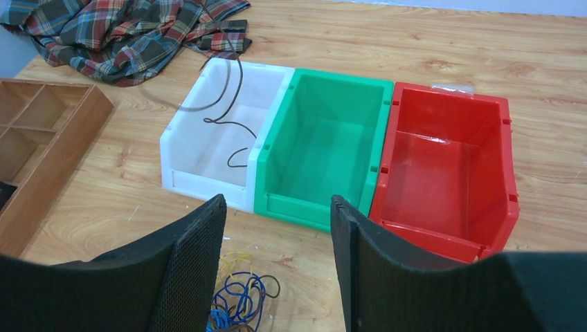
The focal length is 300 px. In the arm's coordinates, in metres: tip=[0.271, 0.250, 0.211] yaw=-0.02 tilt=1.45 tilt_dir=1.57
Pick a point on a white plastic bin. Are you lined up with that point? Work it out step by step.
White plastic bin: at (199, 143)
Spot straight below the gripper: (306, 285)
Offset right in the picture ≈ -0.138 m
Offset up in the picture ≈ 0.176 m
Picture right, in the arm's axes = (cos(yaw), sin(yaw)) = (cos(-0.02), sin(-0.02)) = (1.000, -0.020)
Picture up, in the arm's axes = (-sin(yaw), cos(yaw)) = (0.020, 1.000)
Move = offset right * picture right + offset up * picture up = -0.138 * (1.000, -0.020) + 0.176 * (0.020, 1.000) = (-0.134, 0.179) m
New position = tip + move = (0.271, 0.250) + (-0.134, 0.179) = (0.137, 0.429) m
Distance to move = sqrt((-0.134)^2 + 0.179^2) = 0.224 m
Lined up (within 0.02 m)? 0.224 >= 0.02, so no
